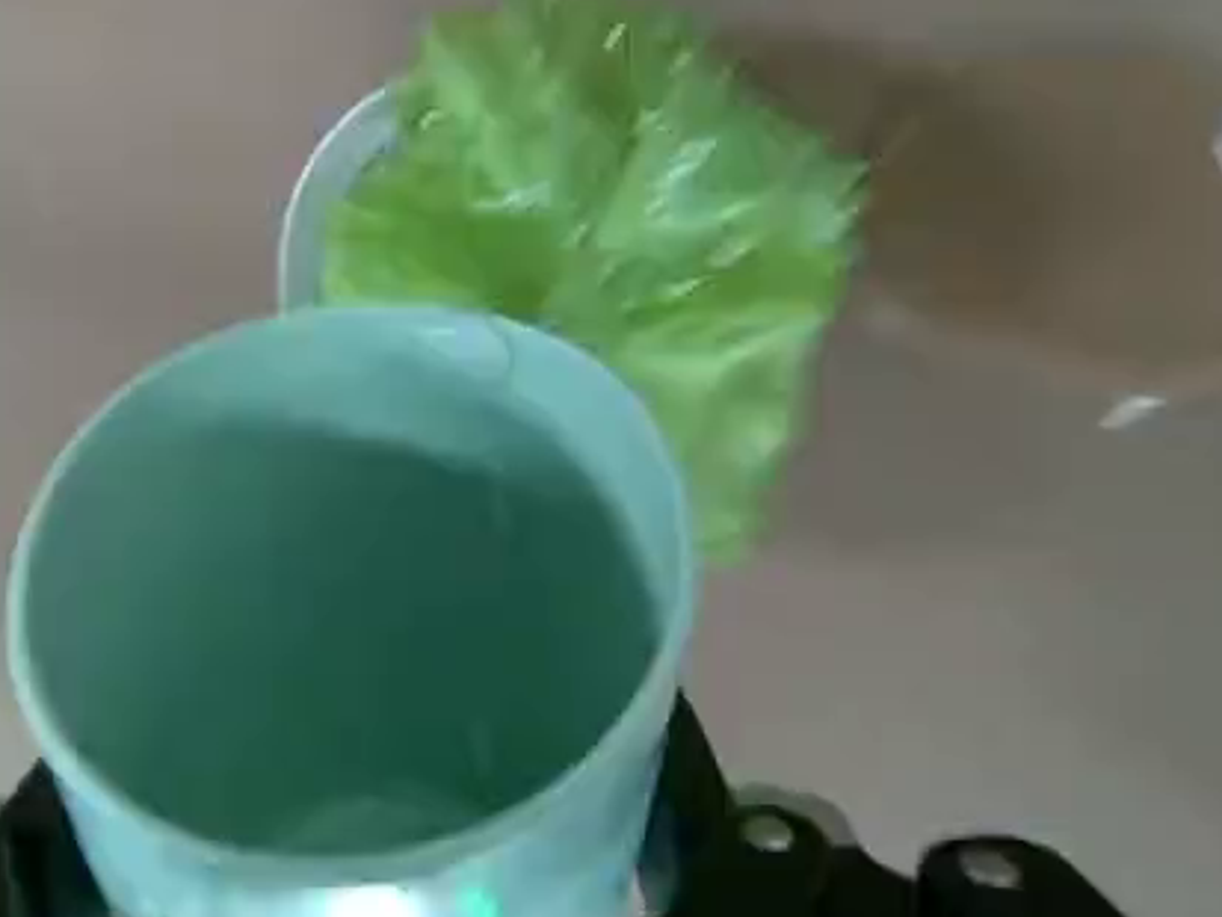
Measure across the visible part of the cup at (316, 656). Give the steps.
Real span ≈ 6.1 cm
Edge pixels: (10, 656), (682, 656)
Span in the image = 682 - 10 = 672 px
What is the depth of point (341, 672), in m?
0.158
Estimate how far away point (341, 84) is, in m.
0.334
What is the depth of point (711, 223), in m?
0.220
